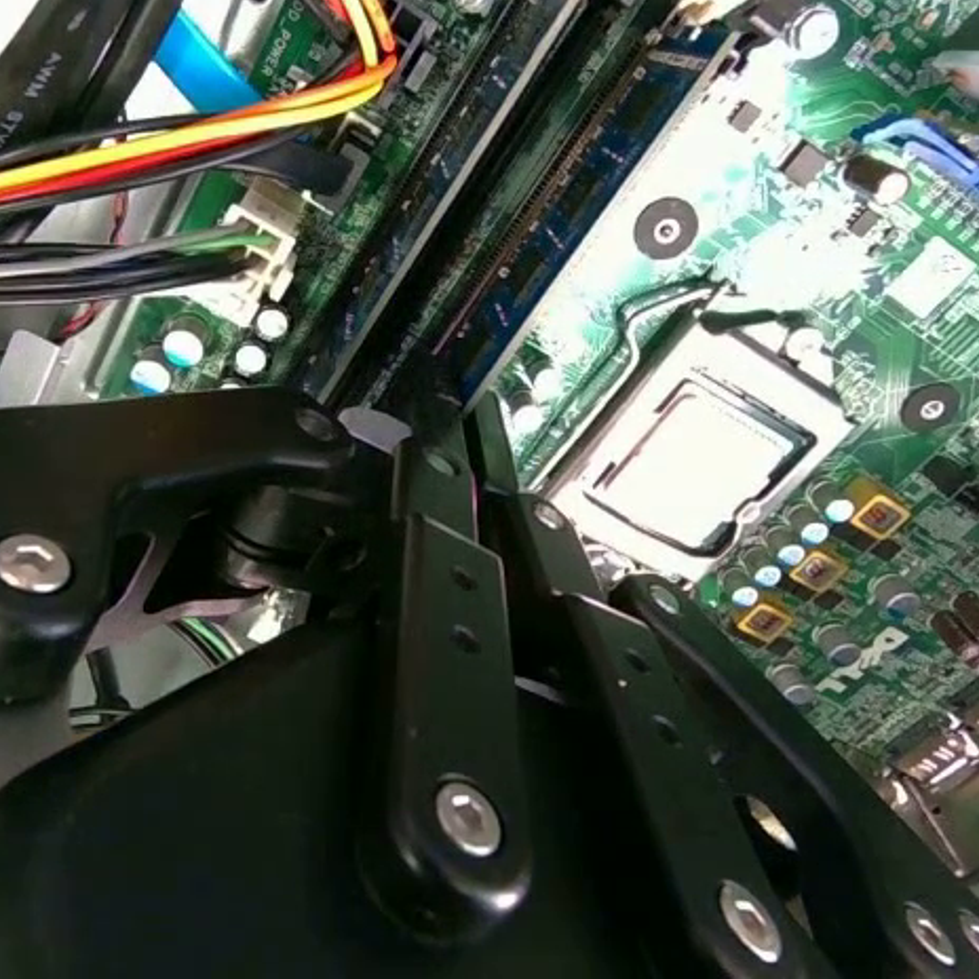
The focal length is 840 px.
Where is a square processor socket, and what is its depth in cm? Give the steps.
Position in the image: (714, 431)
Endpoints: (617, 550), (778, 354)
Apparent span = sqrt((778 - 617)**2 + (550 - 354)**2) = 254 px
Physical span ~ 5.5 cm
Depth = focal length * physical span / apparent span = 840 * 5.5 / 254 = 18.2 cm
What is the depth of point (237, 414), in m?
0.112
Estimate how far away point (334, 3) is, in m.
0.109
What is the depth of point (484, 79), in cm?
13.2
